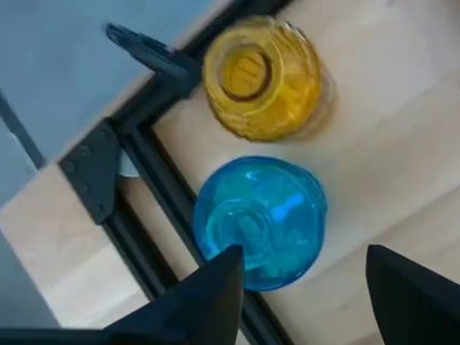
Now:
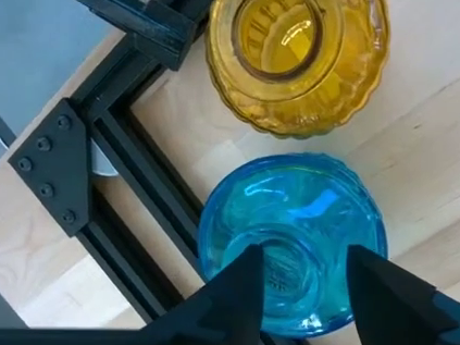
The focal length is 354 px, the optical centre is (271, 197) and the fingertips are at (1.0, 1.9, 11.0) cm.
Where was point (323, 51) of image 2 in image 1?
[273, 82]
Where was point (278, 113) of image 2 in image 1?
[249, 124]
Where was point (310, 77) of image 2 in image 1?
[266, 98]
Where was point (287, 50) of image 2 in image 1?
[252, 82]
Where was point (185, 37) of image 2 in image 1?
[196, 76]
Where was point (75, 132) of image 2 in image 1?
[110, 143]
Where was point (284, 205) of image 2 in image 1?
[255, 190]
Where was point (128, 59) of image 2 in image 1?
[154, 90]
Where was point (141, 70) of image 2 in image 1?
[162, 98]
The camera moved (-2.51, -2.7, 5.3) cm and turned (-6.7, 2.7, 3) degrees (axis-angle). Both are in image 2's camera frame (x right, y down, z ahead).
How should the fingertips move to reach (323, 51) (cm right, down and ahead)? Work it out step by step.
Same point in image 1: (273, 82)
Lens distortion: small
Corrected for the turn = (273, 82) rotated by (6.7, -2.7, -3) degrees = (249, 35)
Shift in x = 249 - 323 = -74 px
Pixels from centre = 249 - 271 = -22 px
Depth = (focal length · move right - pixels from centre · move ahead) / shift = (354 · (-2.51) - (-22) · 5.3) / (-74) = (-888.54 - (-116.6)) / (-74) = -771.94 / (-74) = 10.4 cm
Right of the camera = (x - centre x) · depth / focal length = (323 - 271) · 10.4 / 354 = 1.5 cm
Down from the camera = (y - centre y) · depth / focal length = (51 - 197) · 10.4 / 354 = -4.3 cm
From the fingertips = (right, down, depth) - fingertips = (1.5, -4.3, 10.4) - (1.0, 1.9, 11.0) = (0.5, -6.2, -0.6) cm
Between the fingers? no
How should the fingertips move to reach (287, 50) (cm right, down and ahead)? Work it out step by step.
Same point in image 1: (252, 82)
Lens distortion: small
Corrected for the turn = (252, 82) rotated by (6.7, -2.7, -3) degrees = (226, 35)
Shift in x = 226 - 287 = -61 px
Pixels from centre = 226 - 271 = -45 px
Depth = (focal length · move right - pixels from centre · move ahead) / shift = (354 · (-2.51) - (-45) · 5.3) / (-61) = (-888.54 - (-238.5)) / (-61) = -650.04 / (-61) = 10.7 cm
Right of the camera = (x - centre x) · depth / focal length = (287 - 271) · 10.7 / 354 = 0.5 cm
Down from the camera = (y - centre y) · depth / focal length = (50 - 197) · 10.7 / 354 = -4.4 cm
From the fingertips = (right, down, depth) - fingertips = (0.5, -4.4, 10.7) - (1.0, 1.9, 11.0) = (-0.5, -6.3, -0.3) cm
Between the fingers? no
